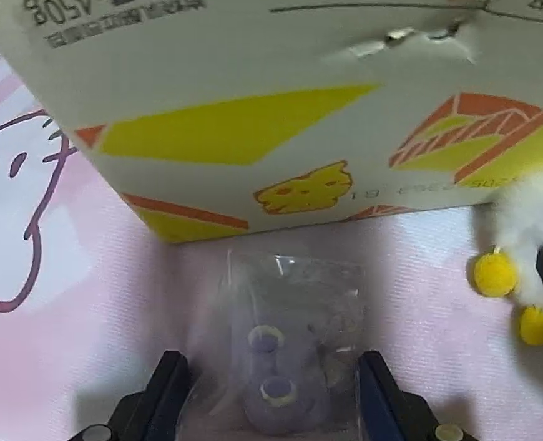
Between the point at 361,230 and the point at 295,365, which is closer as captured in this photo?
the point at 295,365

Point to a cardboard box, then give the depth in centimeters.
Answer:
[340, 42], 5.7 centimeters

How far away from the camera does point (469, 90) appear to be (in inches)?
2.75

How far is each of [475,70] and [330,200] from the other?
0.059m

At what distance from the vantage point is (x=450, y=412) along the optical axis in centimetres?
10.1

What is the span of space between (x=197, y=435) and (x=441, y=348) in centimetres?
8.3

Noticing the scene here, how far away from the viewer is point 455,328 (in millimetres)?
114

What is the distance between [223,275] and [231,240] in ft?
0.041

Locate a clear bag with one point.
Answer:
(284, 386)

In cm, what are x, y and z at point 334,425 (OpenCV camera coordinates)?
(1.9, 6.1, 10.3)

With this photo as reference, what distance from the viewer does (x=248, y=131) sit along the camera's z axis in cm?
7.8

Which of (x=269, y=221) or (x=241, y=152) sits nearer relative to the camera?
(x=241, y=152)

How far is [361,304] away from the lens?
0.120 metres

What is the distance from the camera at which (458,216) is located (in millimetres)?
131

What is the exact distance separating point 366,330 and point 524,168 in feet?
0.241

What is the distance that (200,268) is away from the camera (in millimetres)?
128

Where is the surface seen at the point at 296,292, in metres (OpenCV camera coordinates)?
(0.008, 0.023, 0.121)

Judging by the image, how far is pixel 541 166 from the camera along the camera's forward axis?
10.1 cm

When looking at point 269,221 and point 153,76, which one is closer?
point 153,76
